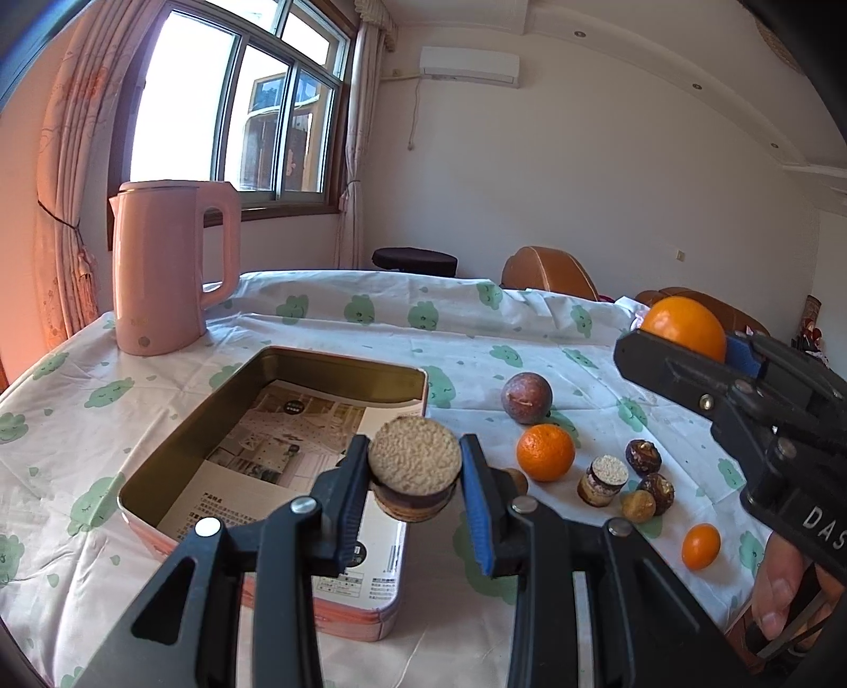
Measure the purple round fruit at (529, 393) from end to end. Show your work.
True size ≈ 4.6 cm
Opposite edges: (513, 419), (541, 376)
Size in the image = √((541 − 513)² + (419 − 376)²) = 51 px
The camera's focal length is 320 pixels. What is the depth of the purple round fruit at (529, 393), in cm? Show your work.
Depth = focal length × true size / size in the image = 320 × 4.6 / 51 = 28.9 cm
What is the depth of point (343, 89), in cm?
170.5
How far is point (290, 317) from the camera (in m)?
0.42
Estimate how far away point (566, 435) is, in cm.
22.1
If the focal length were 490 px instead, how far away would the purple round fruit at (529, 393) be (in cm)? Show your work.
Depth = focal length × true size / size in the image = 490 × 4.6 / 51 = 44.2 cm
